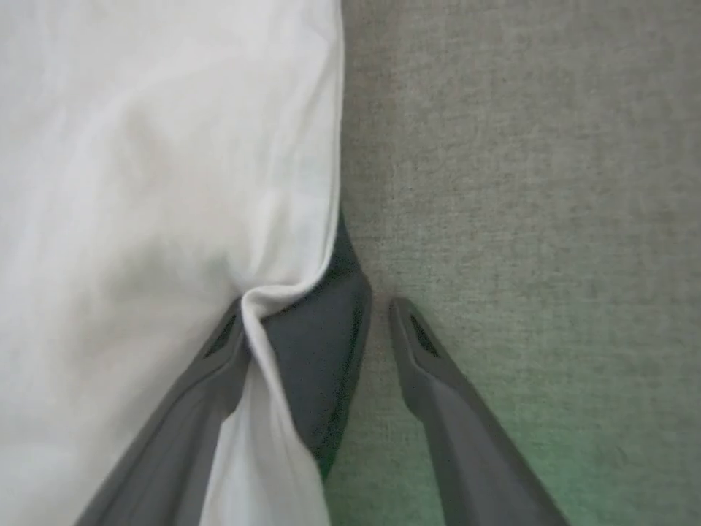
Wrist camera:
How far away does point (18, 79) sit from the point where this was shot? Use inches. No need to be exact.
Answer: 5 in
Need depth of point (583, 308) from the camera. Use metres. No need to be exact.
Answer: 0.09 m
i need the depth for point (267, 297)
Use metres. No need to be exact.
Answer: 0.10 m
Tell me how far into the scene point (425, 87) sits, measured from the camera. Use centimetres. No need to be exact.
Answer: 10 cm
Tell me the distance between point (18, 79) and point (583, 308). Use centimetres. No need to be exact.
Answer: 21 cm
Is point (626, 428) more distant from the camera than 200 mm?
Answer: No
